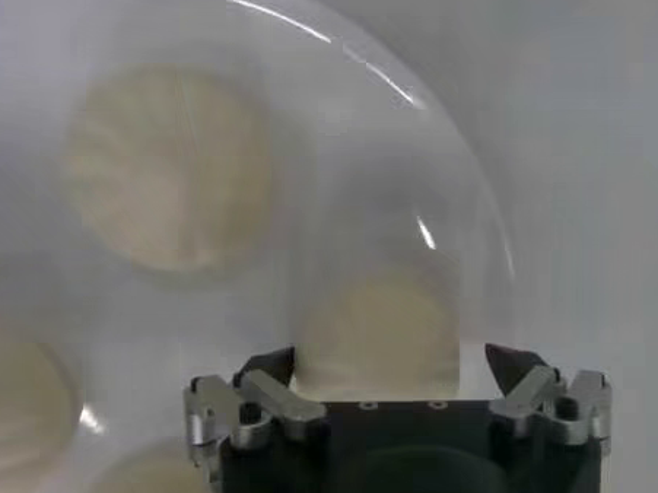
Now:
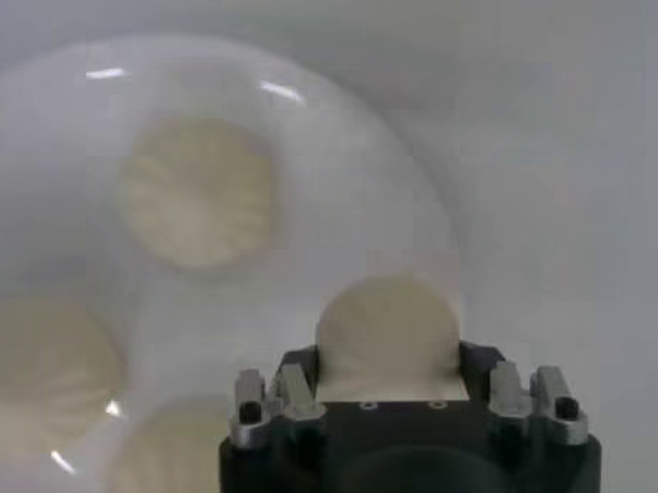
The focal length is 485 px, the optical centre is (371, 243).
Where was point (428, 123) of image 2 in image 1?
[462, 71]
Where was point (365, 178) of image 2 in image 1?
[388, 143]
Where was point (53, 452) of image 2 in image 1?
out of view
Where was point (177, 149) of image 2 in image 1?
[137, 109]
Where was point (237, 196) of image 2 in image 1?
[221, 170]
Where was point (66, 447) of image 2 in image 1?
out of view
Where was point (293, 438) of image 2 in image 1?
on the gripper
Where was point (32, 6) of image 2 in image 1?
out of view
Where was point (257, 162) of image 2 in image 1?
[246, 125]
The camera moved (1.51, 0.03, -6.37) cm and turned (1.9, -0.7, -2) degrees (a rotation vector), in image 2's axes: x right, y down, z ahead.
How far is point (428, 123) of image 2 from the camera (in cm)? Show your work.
Match in image 1: (462, 71)
Lens distortion: small
With the camera's turn undone = (462, 71) rotated by (-1.9, 0.7, 2) degrees = (473, 92)
Parallax in x = 473 - 428 = 45 px
Pixels from centre = 473 - 371 = 102 px
Depth = (focal length × move right - pixels from centre × move ahead) / parallax = (485 × 1.51 - 102 × (-6.37)) / 45 = (732.35 - (-649.74)) / 45 = 1382.09 / 45 = 30.7 cm
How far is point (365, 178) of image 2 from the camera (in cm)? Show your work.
Match in image 1: (388, 143)
Lens distortion: small
With the camera's turn undone = (388, 143) rotated by (-1.9, 0.7, 2) degrees = (397, 160)
Parallax in x = 397 - 365 = 32 px
Pixels from centre = 397 - 371 = 26 px
Depth = (focal length × move right - pixels from centre × move ahead) / parallax = (485 × 1.51 - 26 × (-6.37)) / 32 = (732.35 - (-165.62)) / 32 = 897.97 / 32 = 28.1 cm
